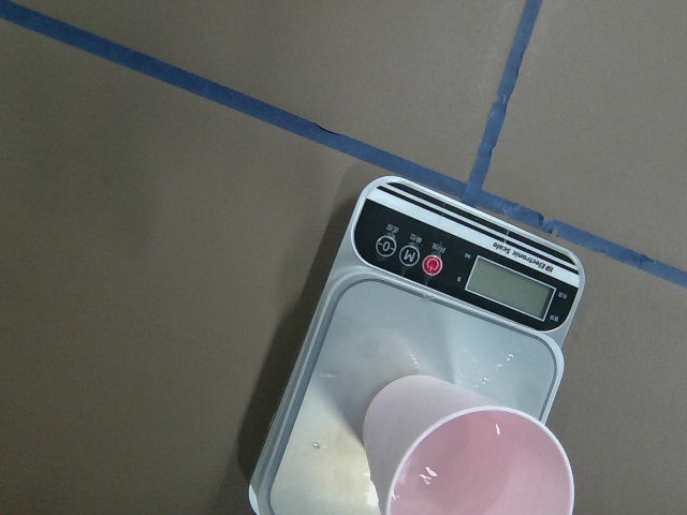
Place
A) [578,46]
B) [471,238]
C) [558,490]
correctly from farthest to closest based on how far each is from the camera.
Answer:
1. [578,46]
2. [471,238]
3. [558,490]

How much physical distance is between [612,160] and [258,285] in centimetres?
23.6

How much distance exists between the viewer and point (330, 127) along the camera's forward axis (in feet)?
0.95

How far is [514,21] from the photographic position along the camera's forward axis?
0.988 feet

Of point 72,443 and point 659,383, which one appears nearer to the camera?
point 72,443

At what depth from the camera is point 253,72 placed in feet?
0.92

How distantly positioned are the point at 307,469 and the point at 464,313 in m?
0.12

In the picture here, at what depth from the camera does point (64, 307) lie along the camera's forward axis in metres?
0.27

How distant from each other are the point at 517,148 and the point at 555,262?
0.240ft

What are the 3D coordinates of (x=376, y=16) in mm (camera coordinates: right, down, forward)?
(19, -142, 290)

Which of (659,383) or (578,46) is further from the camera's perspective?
(659,383)

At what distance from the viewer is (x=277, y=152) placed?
0.935 ft

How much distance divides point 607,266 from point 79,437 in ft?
1.09

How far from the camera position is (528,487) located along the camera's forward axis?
9.03 inches

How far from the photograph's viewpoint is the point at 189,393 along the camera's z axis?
28.3cm

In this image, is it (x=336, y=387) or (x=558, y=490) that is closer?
(x=558, y=490)

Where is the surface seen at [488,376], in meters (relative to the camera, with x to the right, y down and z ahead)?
(0.081, 0.065, 0.279)

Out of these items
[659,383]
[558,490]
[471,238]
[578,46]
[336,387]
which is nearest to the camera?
[558,490]

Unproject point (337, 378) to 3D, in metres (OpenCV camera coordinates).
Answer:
(-0.003, 0.063, 0.265)

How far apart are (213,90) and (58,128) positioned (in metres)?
0.08

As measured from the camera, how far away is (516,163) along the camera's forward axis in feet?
1.01

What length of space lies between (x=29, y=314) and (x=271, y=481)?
15.7cm

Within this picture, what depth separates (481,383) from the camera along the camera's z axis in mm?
279
